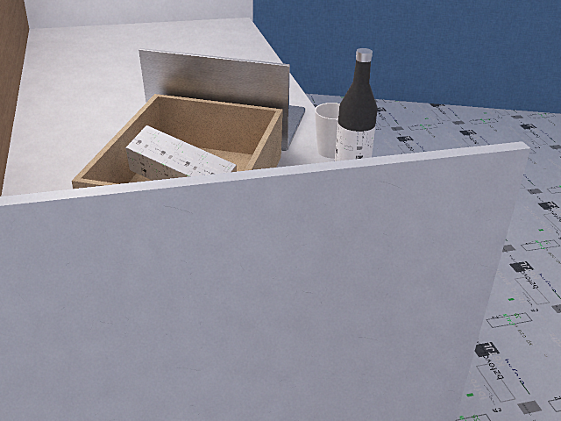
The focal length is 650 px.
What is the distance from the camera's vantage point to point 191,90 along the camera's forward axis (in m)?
1.48

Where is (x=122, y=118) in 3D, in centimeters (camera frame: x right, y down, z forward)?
(-40.1, -23.2, 164.0)

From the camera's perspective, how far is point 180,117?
1.49 m

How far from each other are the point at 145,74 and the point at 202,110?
15.8 cm

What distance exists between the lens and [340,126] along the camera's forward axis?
130.4 cm

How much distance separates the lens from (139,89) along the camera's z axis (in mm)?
1794

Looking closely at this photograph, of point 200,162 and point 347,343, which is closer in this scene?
point 347,343

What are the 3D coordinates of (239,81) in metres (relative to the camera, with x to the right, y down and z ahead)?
(-0.090, -0.286, 1.432)

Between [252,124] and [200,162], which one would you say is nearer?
[200,162]

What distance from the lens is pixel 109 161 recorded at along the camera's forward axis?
1268mm

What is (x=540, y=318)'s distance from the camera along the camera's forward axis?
2.46 meters

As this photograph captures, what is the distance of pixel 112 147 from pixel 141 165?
0.216 ft

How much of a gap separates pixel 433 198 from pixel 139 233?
0.39m

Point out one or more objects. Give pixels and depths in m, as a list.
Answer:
- box (171, 157): 1.268 m
- bottle (357, 113): 1.267 m

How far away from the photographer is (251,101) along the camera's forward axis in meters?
1.46

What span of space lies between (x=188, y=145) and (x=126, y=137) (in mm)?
141

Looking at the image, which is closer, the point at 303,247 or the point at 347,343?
the point at 303,247

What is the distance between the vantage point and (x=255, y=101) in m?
1.46
